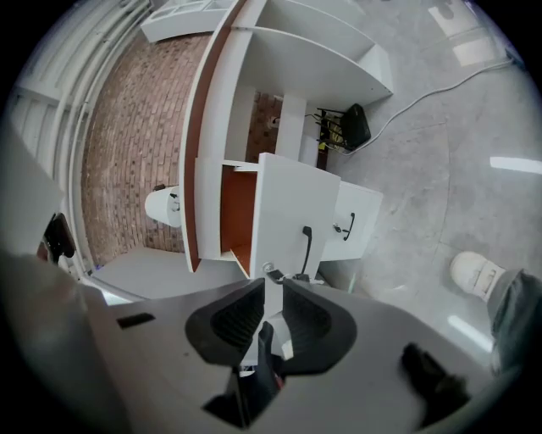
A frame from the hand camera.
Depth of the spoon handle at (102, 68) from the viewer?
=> Spoon handle not found
Please compare pixel (196, 241) and the handle at (307, 243) and say which is nearer to the camera.
=> The handle at (307, 243)
I want to know how far pixel (384, 219) is from the camera.
=> 17.4 inches
How much is the distance from pixel (329, 242) to pixel (391, 208)?
=> 12.0 inches
